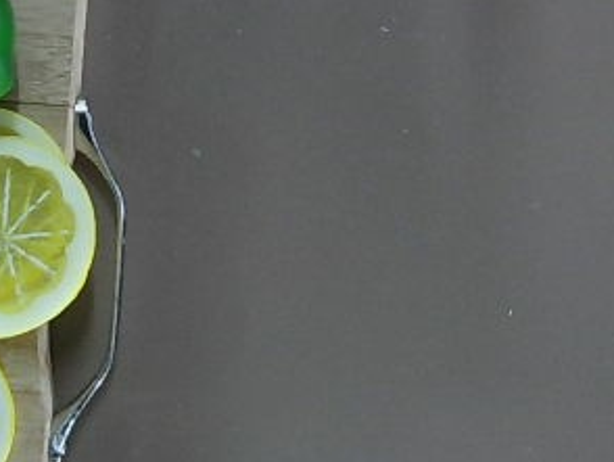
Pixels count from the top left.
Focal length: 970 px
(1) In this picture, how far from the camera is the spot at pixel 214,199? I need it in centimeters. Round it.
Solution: 32 centimeters.
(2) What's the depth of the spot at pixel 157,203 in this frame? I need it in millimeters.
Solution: 318 millimeters.
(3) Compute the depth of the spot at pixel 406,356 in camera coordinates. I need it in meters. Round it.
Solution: 0.33 meters.
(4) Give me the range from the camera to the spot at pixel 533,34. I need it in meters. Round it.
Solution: 0.33 meters.
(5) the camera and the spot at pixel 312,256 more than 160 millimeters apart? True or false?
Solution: True.
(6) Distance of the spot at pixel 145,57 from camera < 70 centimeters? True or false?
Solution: True.
